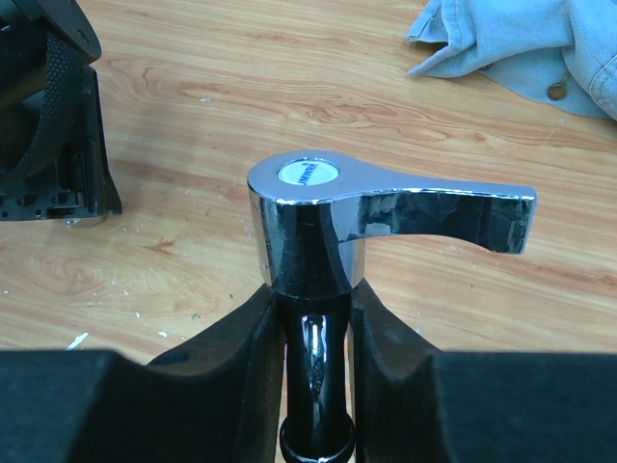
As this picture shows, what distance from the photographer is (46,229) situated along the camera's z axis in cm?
36.0

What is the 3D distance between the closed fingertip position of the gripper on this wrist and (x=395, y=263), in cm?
19.3

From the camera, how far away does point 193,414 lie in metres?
0.05

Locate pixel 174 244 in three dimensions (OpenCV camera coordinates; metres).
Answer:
(-0.109, 0.011, 0.348)

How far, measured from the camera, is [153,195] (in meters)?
0.37

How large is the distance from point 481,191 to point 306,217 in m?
0.04

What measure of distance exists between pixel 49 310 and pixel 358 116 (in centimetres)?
30.4

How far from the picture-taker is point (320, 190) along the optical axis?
0.09 m

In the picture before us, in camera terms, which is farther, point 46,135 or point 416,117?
point 416,117

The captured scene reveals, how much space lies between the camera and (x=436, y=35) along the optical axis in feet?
1.27

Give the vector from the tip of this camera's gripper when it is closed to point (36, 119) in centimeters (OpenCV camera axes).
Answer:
(-16.4, -8.5, 10.3)

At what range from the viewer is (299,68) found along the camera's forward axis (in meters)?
0.41

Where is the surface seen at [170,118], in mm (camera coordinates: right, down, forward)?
(-128, -106, 395)

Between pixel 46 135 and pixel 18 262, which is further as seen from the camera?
pixel 18 262

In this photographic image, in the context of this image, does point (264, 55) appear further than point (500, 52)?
Yes

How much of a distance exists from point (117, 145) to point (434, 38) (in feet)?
1.02

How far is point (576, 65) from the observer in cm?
32.6

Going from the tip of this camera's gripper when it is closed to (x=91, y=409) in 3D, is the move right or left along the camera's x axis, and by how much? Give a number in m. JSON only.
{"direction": "left", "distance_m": 0.022}

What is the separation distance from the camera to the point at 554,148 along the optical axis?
14.20 inches

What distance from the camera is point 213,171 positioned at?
372 millimetres

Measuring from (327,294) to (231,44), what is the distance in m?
0.39

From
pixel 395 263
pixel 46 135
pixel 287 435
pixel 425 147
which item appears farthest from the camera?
pixel 425 147

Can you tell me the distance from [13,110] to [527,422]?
0.28m

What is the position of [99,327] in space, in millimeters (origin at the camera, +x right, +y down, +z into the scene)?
(-159, 73, 327)

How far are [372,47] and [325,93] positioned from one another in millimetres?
74

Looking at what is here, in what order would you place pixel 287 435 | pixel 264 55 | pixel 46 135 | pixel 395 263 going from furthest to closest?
pixel 264 55 → pixel 395 263 → pixel 46 135 → pixel 287 435

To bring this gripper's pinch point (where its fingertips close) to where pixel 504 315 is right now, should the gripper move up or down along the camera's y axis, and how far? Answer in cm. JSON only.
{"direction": "down", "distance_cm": 4.7}
